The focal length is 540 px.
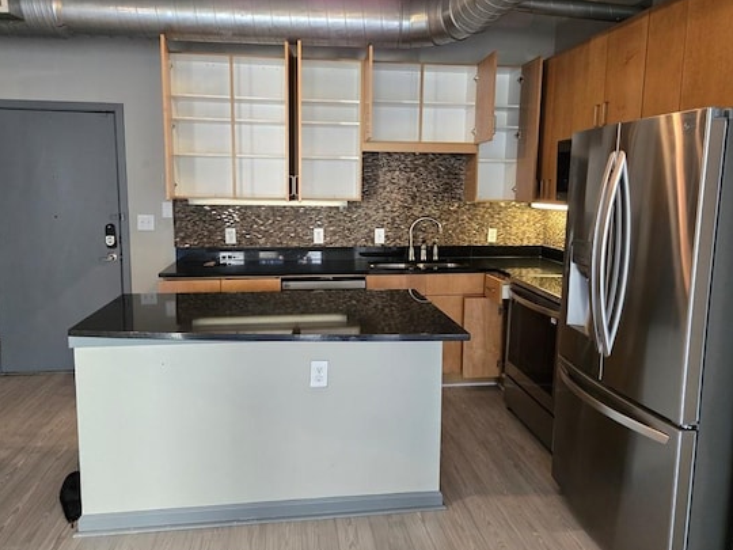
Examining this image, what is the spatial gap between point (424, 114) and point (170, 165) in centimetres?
197

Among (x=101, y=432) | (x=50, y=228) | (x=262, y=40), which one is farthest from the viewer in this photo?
(x=50, y=228)

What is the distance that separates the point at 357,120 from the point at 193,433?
2.77m

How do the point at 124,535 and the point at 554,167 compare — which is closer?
the point at 124,535

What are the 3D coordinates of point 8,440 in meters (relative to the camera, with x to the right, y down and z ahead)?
(-2.08, 0.96, 3.16)

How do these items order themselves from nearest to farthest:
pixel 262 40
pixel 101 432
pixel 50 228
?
pixel 101 432 → pixel 262 40 → pixel 50 228

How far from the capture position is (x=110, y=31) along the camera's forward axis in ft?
10.9

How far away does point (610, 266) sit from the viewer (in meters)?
2.12

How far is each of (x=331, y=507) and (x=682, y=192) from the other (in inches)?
74.7

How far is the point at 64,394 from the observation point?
12.7 ft

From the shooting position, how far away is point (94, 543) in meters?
2.25

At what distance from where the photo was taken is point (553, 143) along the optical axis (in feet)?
12.4

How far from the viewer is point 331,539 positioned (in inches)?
89.9

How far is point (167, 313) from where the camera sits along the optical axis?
2.47 meters

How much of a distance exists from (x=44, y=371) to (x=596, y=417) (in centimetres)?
405

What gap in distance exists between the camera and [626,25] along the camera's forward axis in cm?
292

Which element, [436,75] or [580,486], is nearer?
[580,486]

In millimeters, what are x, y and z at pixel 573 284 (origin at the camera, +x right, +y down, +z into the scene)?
(936, 42, 2441)

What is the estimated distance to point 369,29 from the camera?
3425 millimetres

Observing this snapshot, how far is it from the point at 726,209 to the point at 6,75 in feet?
15.0

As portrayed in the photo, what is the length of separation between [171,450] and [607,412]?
181 cm

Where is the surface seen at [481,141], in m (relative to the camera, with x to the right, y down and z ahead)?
(0.85, -0.99, 3.98)
